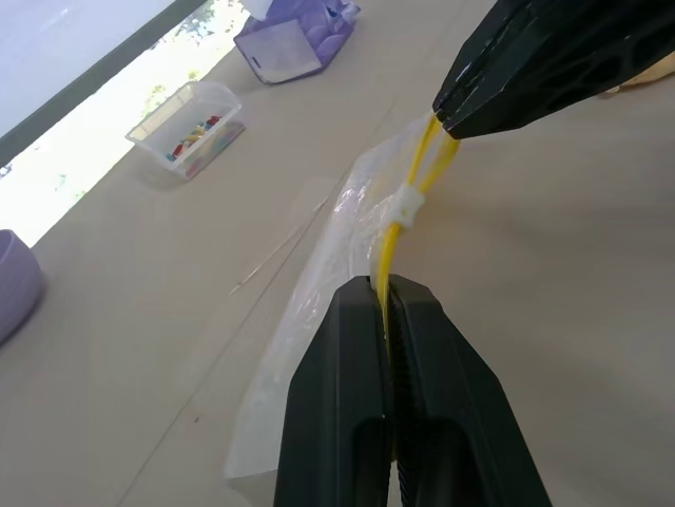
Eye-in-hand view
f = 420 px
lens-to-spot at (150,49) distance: 0.693 m
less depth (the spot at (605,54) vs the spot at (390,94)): The spot at (605,54)
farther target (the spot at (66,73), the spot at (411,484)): The spot at (66,73)
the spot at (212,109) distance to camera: 0.442 m
